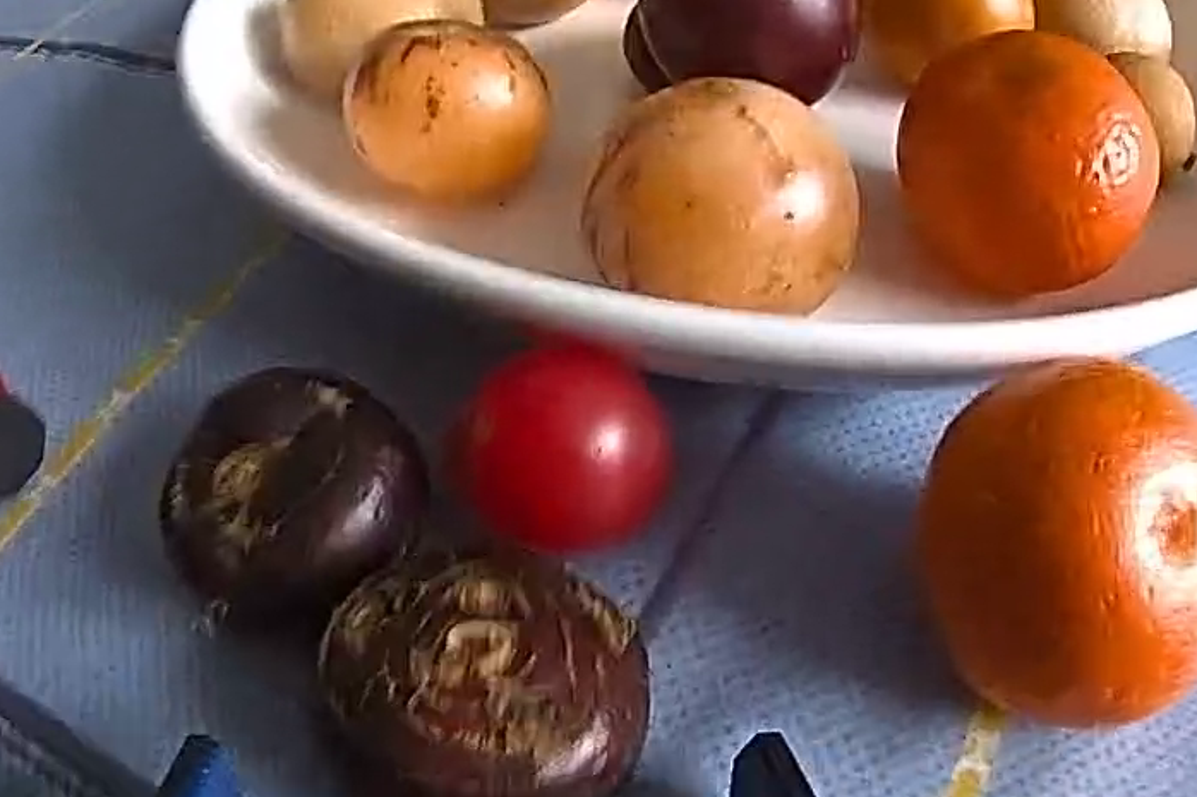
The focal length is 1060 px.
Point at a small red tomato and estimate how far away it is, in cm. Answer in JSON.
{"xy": [561, 444], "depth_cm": 13.6}
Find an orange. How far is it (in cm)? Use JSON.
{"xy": [1084, 542], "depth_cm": 10.5}
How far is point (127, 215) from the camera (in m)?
0.230
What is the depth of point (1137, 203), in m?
0.141
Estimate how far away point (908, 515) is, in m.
0.153
